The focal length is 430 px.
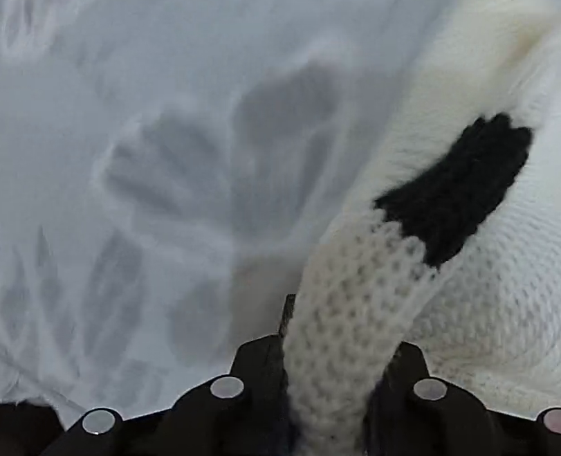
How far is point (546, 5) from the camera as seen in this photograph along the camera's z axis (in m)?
0.198

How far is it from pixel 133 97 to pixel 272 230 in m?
0.070

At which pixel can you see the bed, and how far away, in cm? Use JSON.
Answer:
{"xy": [54, 58], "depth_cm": 13.2}

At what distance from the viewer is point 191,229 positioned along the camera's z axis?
0.148 m

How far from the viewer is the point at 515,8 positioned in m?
0.187

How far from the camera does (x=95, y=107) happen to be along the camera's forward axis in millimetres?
137

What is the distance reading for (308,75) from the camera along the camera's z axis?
0.521 feet

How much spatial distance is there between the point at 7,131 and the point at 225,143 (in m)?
0.083

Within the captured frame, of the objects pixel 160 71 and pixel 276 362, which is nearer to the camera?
pixel 276 362

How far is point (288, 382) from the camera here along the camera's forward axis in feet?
0.285

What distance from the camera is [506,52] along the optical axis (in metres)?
0.179

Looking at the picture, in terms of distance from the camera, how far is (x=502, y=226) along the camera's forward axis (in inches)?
7.25

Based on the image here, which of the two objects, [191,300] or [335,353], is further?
[191,300]

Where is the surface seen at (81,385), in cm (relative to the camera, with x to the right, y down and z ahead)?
(-7.5, 5.9, 13.9)

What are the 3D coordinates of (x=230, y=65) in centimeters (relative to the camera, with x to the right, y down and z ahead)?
(-2.0, -6.0, 15.0)

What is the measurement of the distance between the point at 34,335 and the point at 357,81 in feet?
0.525

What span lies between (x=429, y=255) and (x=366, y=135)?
0.282 ft
